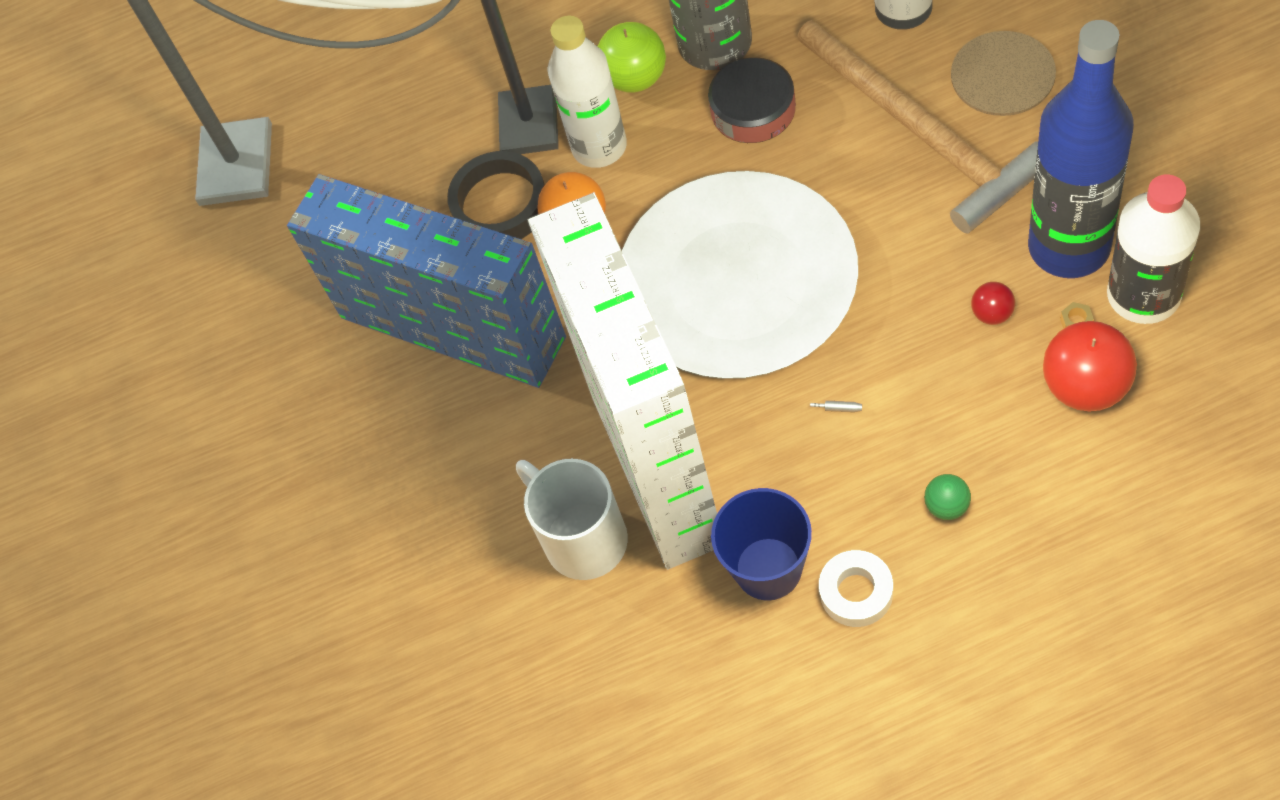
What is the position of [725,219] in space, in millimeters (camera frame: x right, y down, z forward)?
(83, -174, 1662)

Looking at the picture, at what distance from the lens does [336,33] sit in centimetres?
184.9

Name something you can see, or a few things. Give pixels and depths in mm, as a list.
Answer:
- box (629, 376): 1254 mm

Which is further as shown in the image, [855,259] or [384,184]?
[384,184]

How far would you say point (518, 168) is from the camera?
1.71m

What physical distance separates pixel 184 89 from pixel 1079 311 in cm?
87.2

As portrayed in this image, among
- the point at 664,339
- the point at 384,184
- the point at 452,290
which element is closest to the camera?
the point at 452,290

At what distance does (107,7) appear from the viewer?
1915mm

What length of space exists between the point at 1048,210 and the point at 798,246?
245mm

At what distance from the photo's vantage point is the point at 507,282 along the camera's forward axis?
4.827 feet

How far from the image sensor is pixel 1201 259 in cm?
157.4

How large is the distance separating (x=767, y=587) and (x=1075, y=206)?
1.387ft

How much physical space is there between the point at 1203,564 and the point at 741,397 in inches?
16.77

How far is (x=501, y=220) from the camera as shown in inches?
67.15

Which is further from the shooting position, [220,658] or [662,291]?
[662,291]

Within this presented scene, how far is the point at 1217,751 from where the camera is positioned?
137.0cm

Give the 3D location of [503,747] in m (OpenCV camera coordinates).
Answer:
(-0.115, 0.294, 1.455)

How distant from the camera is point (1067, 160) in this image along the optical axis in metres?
1.43
